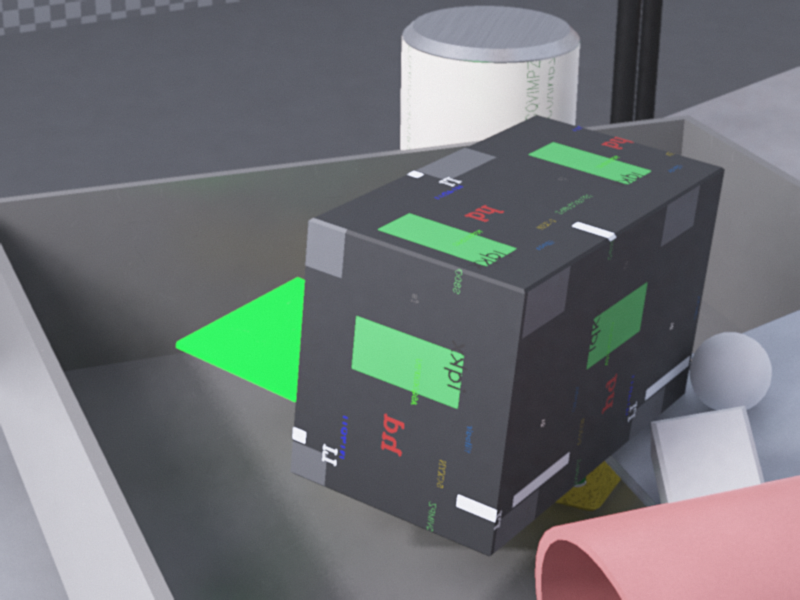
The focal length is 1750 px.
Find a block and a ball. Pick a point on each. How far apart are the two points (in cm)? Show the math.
Block: at (704, 454), depth ≈ 48.8 cm
Ball: at (730, 371), depth ≈ 53.1 cm
Gap in the image plane ≈ 2.6 cm
Depth gap = 53.1 - 48.8 = 4.3 cm
Distance = √(gap in the image plane² + depth gap²) = √(2.6² + 4.3²) = 5.0 cm
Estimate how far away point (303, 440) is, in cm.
48.6
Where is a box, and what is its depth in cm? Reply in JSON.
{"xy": [499, 324], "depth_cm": 43.7}
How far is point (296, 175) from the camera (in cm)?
67.5
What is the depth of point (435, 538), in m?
0.57
